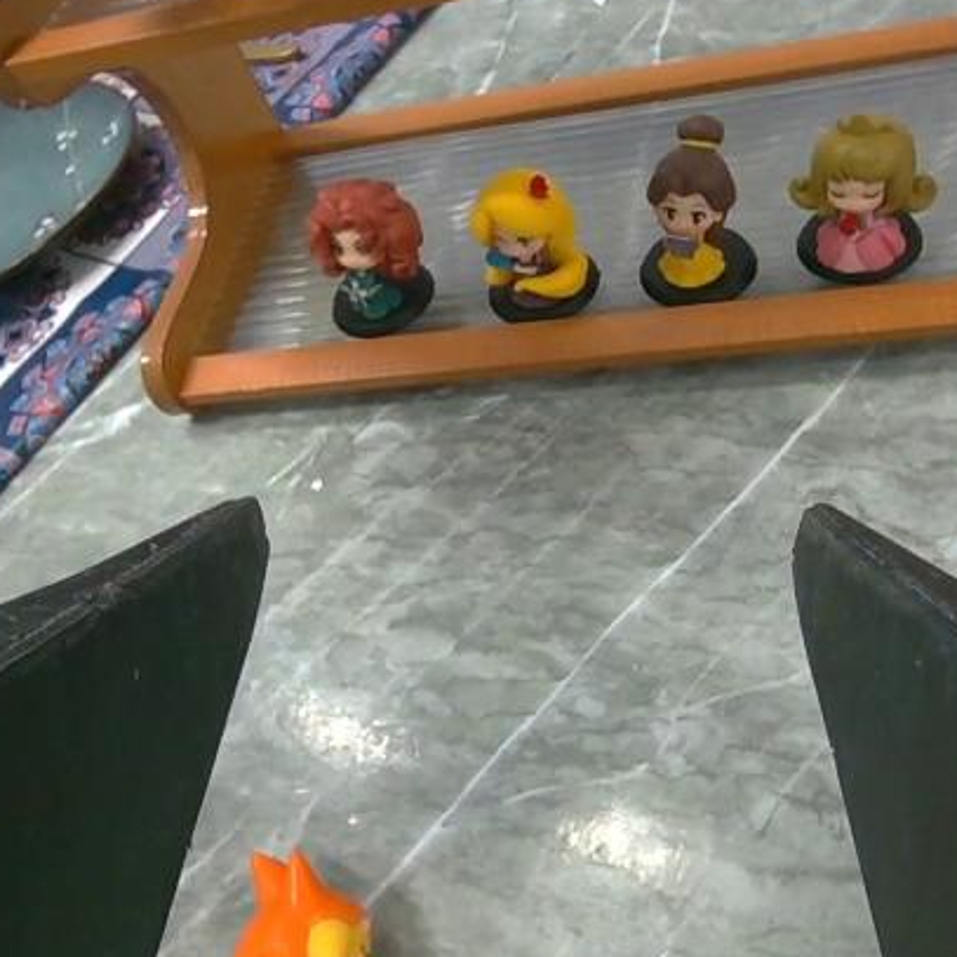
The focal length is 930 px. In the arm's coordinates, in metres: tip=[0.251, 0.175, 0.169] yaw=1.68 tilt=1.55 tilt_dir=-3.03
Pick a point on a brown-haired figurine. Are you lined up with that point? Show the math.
Brown-haired figurine: pixel (701, 262)
Where the gripper would land if lowered straight down: (680, 809)
Offset right in the image ≈ 0.030 m
Offset up in the image ≈ 0.190 m
Image right, in the arm's axes = (cos(yaw), sin(yaw)) = (cos(1.68), sin(1.68)) = (-0.109, 0.994)
Image up, in the arm's axes = (-sin(yaw), cos(yaw)) = (-0.994, -0.109)
Move = offset right · image right + offset up · image up = 0.030 · (-0.109, 0.994) + 0.190 · (-0.994, -0.109) = (-0.192, 0.009) m
Target = tip + move = (0.251, 0.175) + (-0.192, 0.009) = (0.059, 0.184) m
Length of the move = √((-0.192)² + 0.009²) = 0.192 m
Lined up (within 0.02 m)? 0.192 ≥ 0.02, so no
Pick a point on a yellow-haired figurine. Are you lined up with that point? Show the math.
Yellow-haired figurine: pixel (544, 276)
Where the gripper would land if lowered straight down: (680, 809)
Offset right in the image ≈ -0.031 m
Offset up in the image ≈ 0.191 m
Image right, in the arm's axes = (cos(yaw), sin(yaw)) = (cos(1.68), sin(1.68)) = (-0.109, 0.994)
Image up, in the arm's axes = (-sin(yaw), cos(yaw)) = (-0.994, -0.109)
Move = offset right · image right + offset up · image up = -0.031 · (-0.109, 0.994) + 0.191 · (-0.994, -0.109) = (-0.186, -0.052) m
Target = tip + move = (0.251, 0.175) + (-0.186, -0.052) = (0.065, 0.123) m
Length of the move = √((-0.186)² + (-0.052)²) = 0.193 m
Lined up (within 0.02 m)? 0.193 ≥ 0.02, so no
